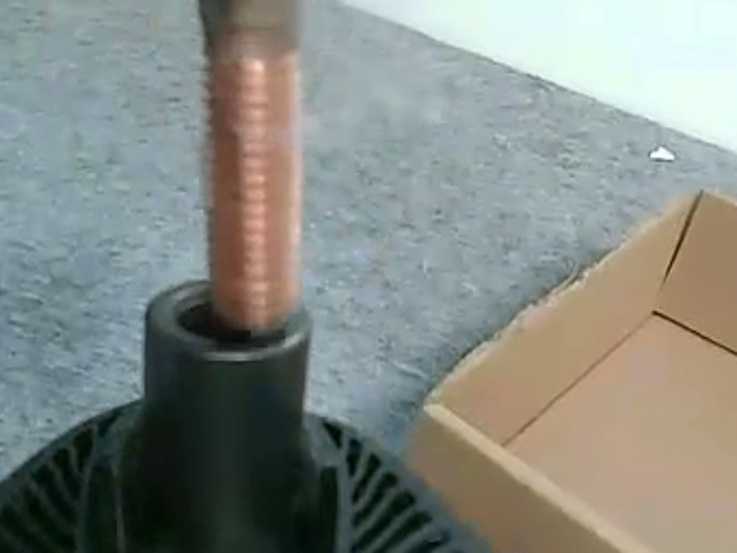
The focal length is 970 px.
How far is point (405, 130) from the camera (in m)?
0.446
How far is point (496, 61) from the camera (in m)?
0.512
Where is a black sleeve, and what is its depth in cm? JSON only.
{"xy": [219, 441], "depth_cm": 10.6}
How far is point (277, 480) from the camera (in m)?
0.111
